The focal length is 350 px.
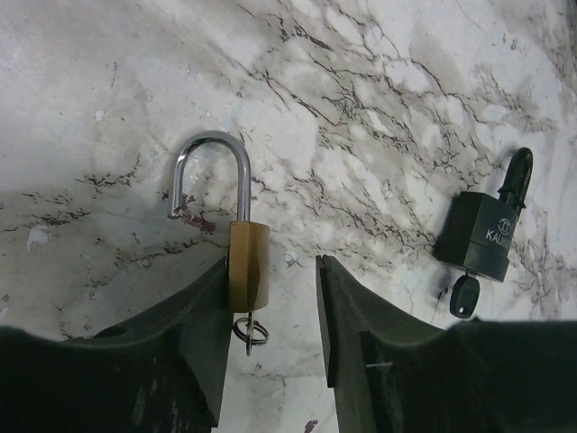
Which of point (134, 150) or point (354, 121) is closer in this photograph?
point (134, 150)

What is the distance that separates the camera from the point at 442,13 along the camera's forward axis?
195mm

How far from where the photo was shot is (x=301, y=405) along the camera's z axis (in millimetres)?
195

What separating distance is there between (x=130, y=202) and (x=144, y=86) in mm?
41

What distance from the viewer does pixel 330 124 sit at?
6.63 inches

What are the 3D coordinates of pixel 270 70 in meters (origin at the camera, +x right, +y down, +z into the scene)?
(-0.009, -0.062, 0.147)

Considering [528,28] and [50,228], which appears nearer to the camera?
[50,228]

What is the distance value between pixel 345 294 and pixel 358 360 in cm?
3.1

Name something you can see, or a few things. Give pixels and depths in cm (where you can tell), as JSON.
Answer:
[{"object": "small ring", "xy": [250, 332]}, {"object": "black-headed key", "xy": [463, 296], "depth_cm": 22.6}, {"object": "small brass padlock", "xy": [248, 266], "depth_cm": 12.8}, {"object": "black padlock", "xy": [478, 236], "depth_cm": 21.4}]

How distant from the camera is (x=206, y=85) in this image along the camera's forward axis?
0.13 m

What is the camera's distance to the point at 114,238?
5.02 inches

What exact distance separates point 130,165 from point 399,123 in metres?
0.14

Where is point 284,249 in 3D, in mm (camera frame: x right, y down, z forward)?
(-3, 14, 168)

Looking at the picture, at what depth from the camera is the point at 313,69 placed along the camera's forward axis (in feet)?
0.52

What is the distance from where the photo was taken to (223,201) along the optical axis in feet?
0.48

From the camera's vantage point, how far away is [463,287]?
0.23m

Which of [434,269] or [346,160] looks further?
[434,269]

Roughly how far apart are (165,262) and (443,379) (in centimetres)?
12.1
